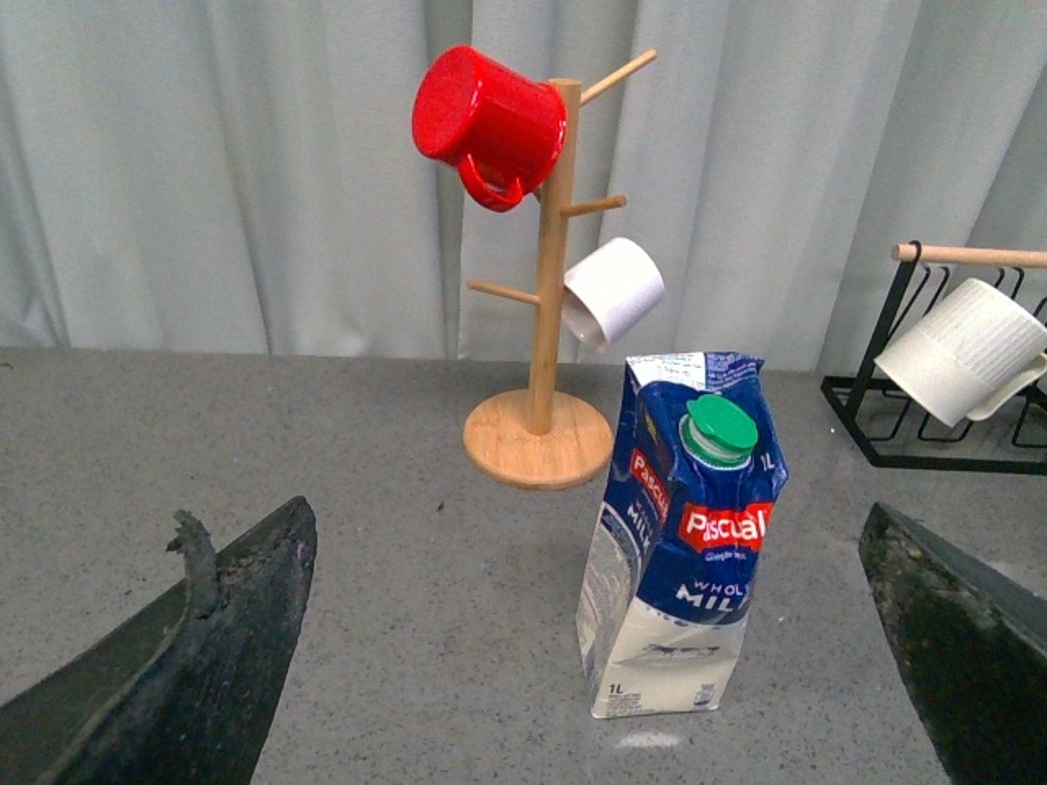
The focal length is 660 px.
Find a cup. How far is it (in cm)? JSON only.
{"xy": [972, 352], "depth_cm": 50.1}
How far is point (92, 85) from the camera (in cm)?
52.9
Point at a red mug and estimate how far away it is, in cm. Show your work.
Pixel: (488, 121)
Edges: (415, 98), (553, 162)
Size in pixels = √((553 − 415)² + (162 − 98)²) = 152 px
Actual size ≈ 9.3 cm
Distance = focal length × actual size ÷ size in pixels = 660 × 9.3 ÷ 152 = 40.4 cm
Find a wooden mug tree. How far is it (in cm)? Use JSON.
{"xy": [535, 437], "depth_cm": 56.2}
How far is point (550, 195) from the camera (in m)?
0.446
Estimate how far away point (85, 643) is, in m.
0.384
